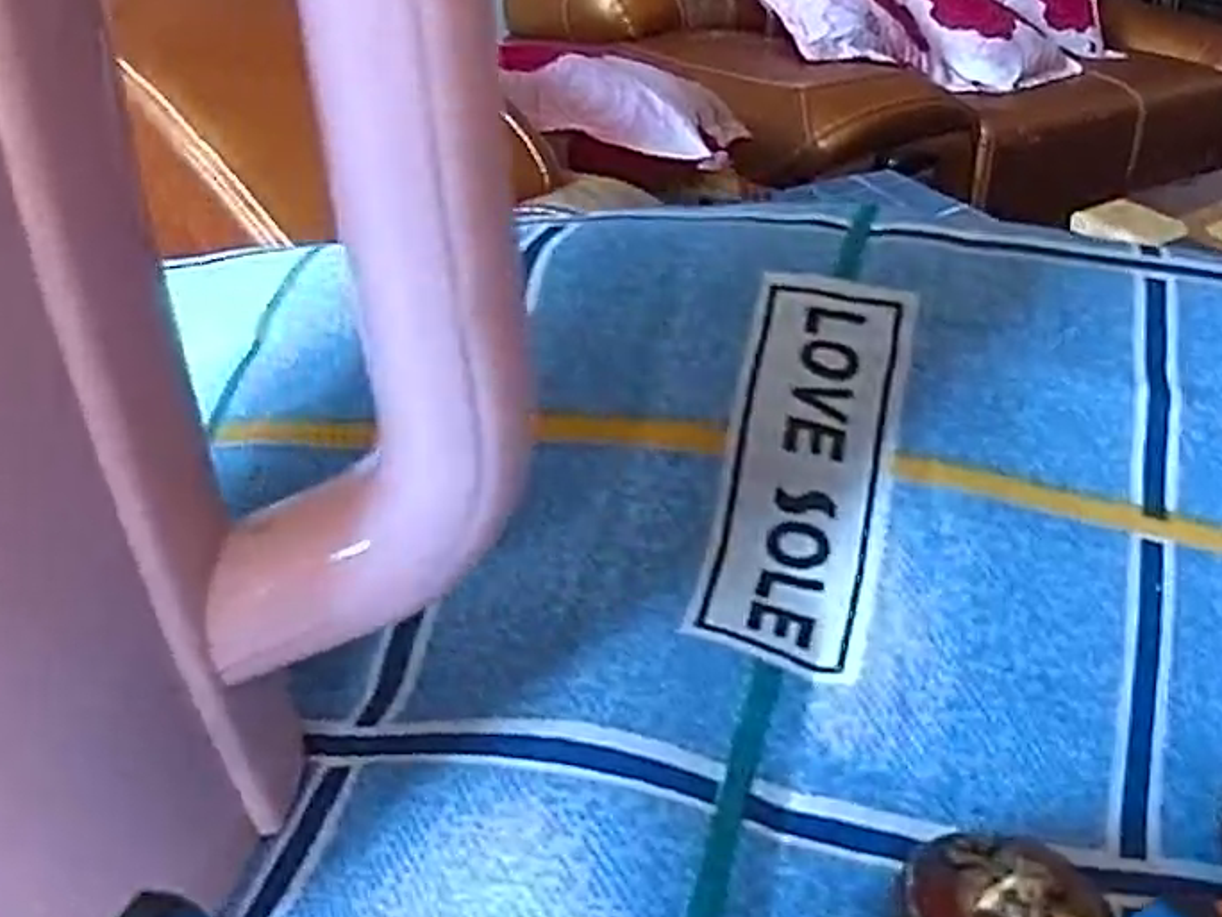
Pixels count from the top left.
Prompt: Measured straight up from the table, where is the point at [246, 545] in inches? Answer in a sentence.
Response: Its height is 2.2 inches.

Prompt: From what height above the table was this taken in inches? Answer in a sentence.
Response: The camera is at 6.2 inches.

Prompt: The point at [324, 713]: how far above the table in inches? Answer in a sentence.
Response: It's 0.0 inches up.

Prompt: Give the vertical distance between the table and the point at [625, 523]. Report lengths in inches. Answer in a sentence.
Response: Its height is 0.7 inches.

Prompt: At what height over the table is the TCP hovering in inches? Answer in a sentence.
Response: The tips are 1.8 inches up.

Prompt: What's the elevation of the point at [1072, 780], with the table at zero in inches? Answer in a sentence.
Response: It's 0.0 inches up.

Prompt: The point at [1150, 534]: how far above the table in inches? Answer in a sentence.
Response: It's 1.1 inches up.

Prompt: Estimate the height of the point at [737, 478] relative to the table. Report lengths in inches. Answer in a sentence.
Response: Its height is 1.0 inches.

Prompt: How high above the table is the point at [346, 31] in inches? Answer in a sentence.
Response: It's 5.3 inches up.

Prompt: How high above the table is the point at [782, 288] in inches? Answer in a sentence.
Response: Its height is 2.1 inches.

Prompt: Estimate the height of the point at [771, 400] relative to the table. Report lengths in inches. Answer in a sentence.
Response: Its height is 1.5 inches.

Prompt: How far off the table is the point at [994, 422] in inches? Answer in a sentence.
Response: It's 1.5 inches up.

